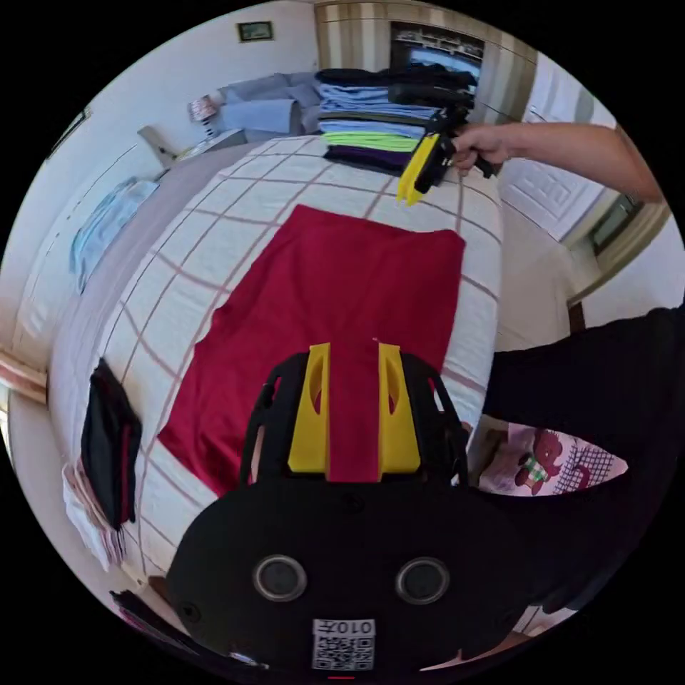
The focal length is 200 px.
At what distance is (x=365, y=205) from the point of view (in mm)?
395

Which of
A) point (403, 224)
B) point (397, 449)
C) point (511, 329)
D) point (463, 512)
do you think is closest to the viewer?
point (463, 512)

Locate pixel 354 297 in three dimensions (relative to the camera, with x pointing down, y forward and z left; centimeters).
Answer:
(-8.2, 31.1, -1.4)

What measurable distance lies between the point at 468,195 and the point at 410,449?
666 mm

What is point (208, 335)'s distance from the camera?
30.3cm

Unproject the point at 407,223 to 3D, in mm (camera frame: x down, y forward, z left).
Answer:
(-271, 373, -133)

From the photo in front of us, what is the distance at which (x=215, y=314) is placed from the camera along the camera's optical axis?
31.1 centimetres

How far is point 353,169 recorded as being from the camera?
0.45 m

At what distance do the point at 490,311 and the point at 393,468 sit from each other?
380 millimetres

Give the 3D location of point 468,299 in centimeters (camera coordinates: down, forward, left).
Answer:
(-9.1, 32.2, -22.6)

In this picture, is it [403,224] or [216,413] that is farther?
[403,224]

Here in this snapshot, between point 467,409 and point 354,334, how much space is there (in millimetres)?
214

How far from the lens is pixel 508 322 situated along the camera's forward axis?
95.4cm

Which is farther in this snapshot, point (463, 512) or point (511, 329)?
point (511, 329)

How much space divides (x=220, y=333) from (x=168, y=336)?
0.17 meters

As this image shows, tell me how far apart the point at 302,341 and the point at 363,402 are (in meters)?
0.12

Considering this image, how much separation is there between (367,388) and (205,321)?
323 mm

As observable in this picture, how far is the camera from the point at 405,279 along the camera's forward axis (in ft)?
1.04

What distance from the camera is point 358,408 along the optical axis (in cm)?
26.9

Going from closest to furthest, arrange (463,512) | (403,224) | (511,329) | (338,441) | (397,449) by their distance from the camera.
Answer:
1. (463,512)
2. (397,449)
3. (338,441)
4. (403,224)
5. (511,329)

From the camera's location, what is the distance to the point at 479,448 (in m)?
0.81

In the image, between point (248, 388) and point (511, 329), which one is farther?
point (511, 329)

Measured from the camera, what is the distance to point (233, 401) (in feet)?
0.89
